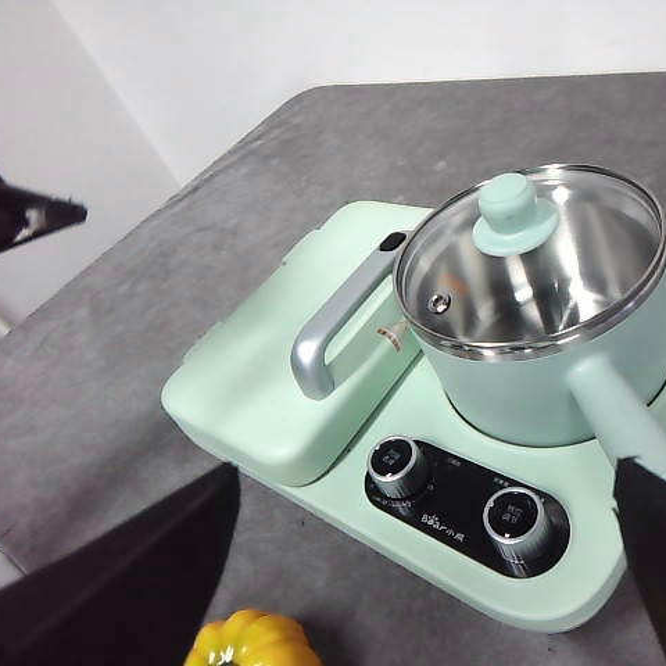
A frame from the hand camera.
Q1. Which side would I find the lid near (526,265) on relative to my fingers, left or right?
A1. right

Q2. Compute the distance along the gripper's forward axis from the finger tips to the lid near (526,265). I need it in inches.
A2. 9.1in

